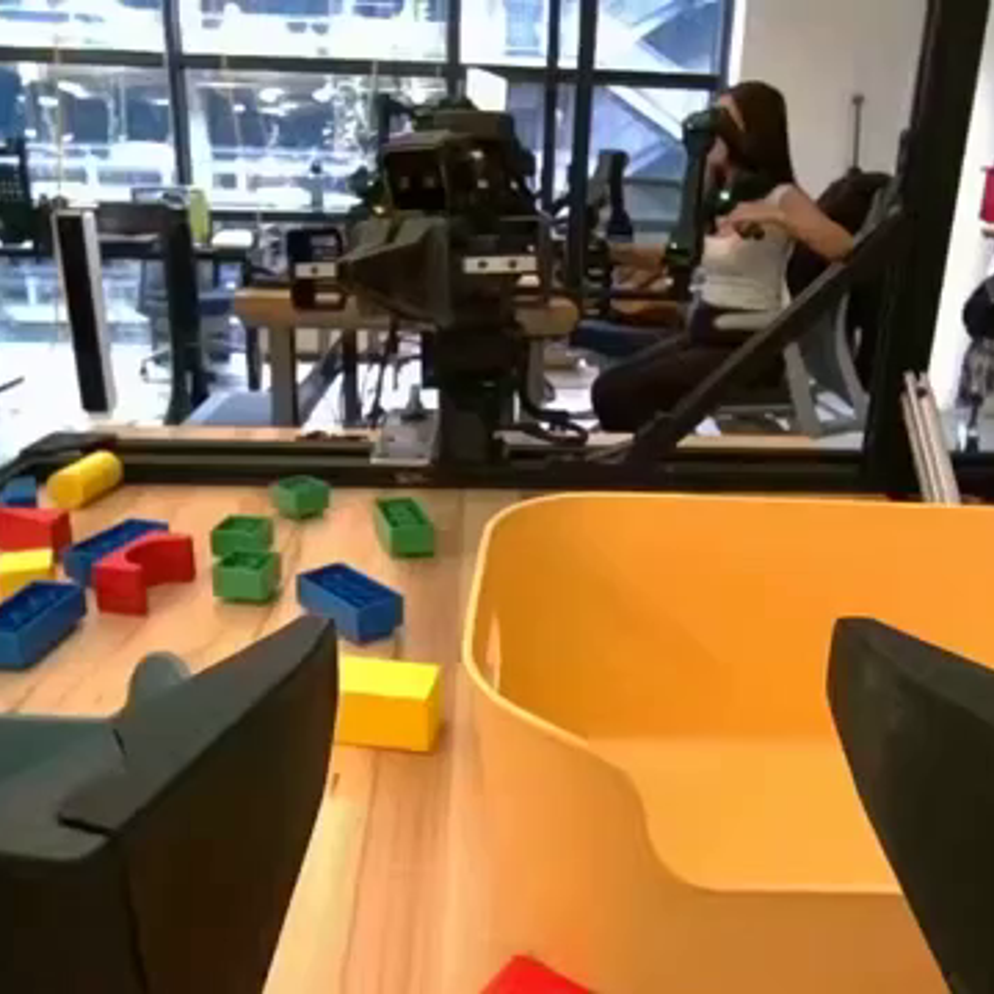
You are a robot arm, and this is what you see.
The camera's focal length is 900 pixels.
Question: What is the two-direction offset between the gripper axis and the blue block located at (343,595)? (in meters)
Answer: 0.088 meters to the left / 0.127 meters down

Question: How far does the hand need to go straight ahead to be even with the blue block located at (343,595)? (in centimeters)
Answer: approx. 28.2 centimeters

